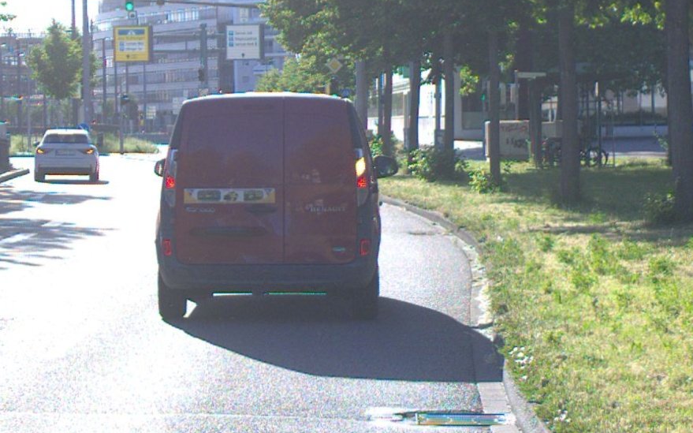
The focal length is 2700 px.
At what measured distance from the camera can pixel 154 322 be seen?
21.7 meters

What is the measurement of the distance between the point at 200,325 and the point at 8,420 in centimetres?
632

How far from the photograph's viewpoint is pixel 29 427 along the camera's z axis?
1407 centimetres

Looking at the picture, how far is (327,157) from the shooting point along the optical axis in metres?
20.3

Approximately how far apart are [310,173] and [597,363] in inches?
212

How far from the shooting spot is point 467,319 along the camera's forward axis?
22140 mm

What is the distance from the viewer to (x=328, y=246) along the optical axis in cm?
2024

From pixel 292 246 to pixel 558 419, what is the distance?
7.00 metres

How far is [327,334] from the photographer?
20267 mm

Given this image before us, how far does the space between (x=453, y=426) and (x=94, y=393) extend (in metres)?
2.39

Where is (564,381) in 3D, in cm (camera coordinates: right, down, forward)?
(118, 88, 1465)

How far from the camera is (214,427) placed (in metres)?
14.3

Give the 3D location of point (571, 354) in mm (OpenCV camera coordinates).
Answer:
(1348, 821, 16293)

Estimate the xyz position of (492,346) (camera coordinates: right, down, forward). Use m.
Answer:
(1.06, 0.94, 19.73)

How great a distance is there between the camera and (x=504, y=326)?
21.1 metres

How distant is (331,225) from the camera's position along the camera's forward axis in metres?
20.3
